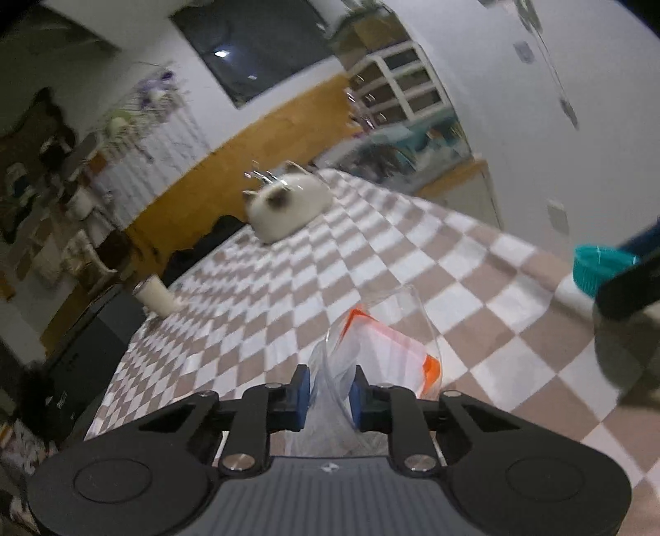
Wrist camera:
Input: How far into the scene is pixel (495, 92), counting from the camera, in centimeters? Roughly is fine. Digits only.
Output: 70
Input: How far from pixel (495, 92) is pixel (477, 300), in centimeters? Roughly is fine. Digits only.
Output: 92
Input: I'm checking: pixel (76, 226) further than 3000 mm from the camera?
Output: no
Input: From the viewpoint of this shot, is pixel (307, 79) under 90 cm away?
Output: no
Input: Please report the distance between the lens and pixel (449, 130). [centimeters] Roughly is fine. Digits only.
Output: 101
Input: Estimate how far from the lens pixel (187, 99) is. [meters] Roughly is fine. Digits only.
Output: 1.20
